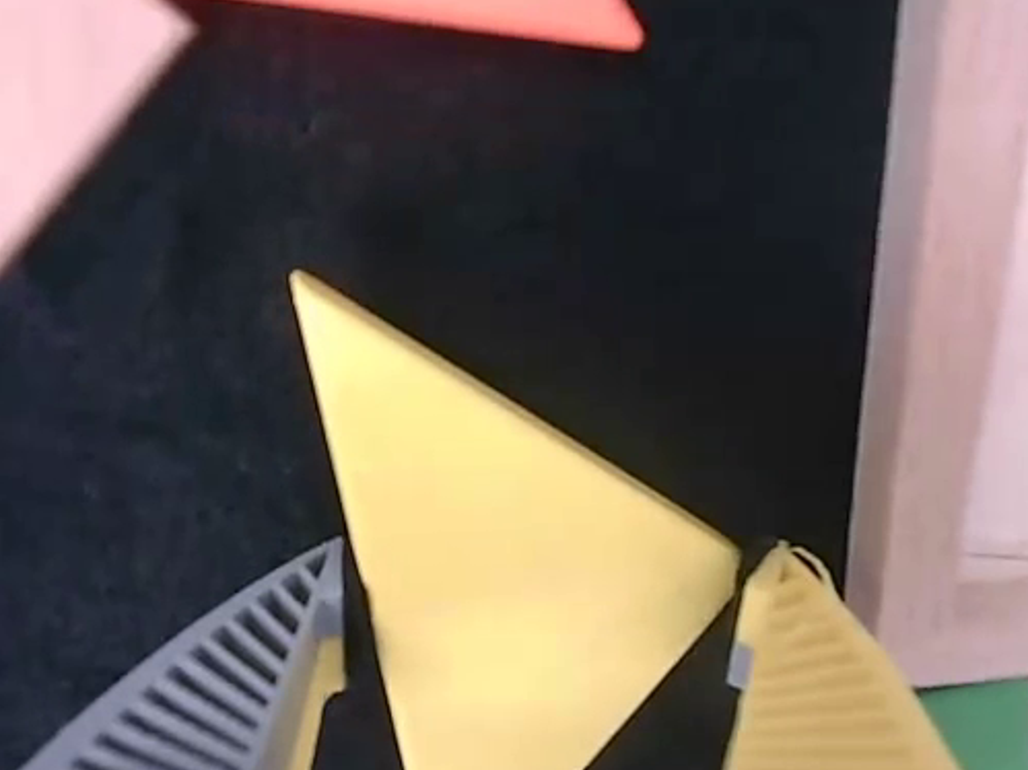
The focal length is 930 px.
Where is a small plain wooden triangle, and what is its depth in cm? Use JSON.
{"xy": [50, 44], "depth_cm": 9.4}
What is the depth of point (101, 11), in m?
0.092
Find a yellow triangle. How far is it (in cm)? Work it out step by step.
Pixel: (540, 589)
Opposite edges: (370, 596), (695, 520)
Span in the image = sqrt((695 - 370)^2 + (596 - 520)^2) = 334 px
Real span ≈ 4.1 cm
Depth = focal length * real span / span in the image = 930 * 4.1 / 334 = 11.4 cm
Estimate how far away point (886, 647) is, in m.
0.124
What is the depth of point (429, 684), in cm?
12.0
